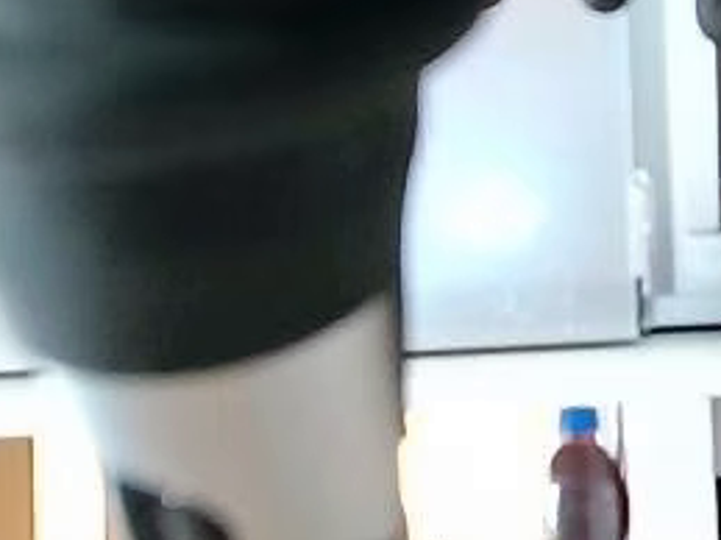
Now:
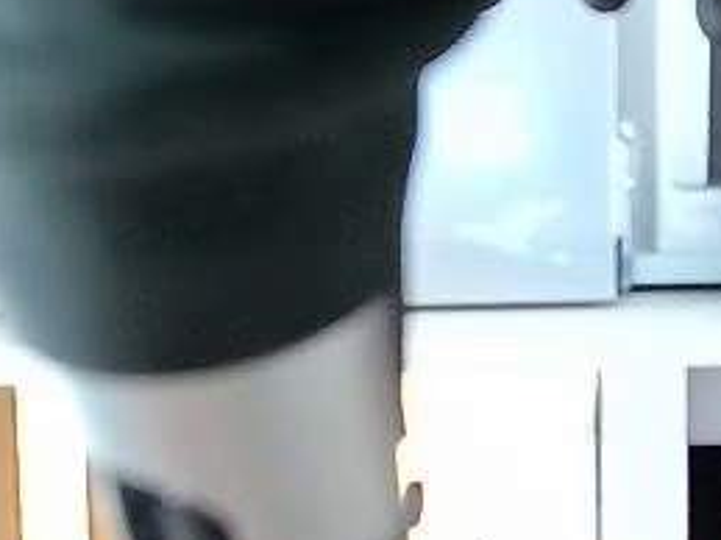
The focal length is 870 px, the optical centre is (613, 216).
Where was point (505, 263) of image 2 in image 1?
[529, 304]
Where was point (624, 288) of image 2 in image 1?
[645, 328]
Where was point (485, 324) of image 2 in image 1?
[512, 364]
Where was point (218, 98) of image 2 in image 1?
on the gripper
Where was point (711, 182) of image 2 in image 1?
out of view
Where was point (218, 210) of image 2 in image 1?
on the gripper
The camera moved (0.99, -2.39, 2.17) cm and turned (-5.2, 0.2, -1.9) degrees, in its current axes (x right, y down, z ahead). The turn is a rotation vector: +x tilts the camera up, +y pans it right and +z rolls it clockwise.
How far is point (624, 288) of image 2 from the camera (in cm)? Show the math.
Same point in image 1: (645, 328)
Lens distortion: small
Without the rotation = (645, 328) rotated by (5.2, -0.2, 1.9) degrees = (639, 249)
Parallax in y = 249 - 288 = -39 px
Pixels from centre = 249 - 216 = 33 px
Depth = (focal length × move down - pixels from centre × move ahead) / parallax = (870 × (-2.39) - 33 × 2.17) / (-39) = (-2079.3 - 71.61) / (-39) = -2150.91 / (-39) = 55.2 cm
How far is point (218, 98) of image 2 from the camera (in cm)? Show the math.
Same point in image 1: it moves with the camera, so can't triangulate
Estimated depth ≈ 5.6 cm
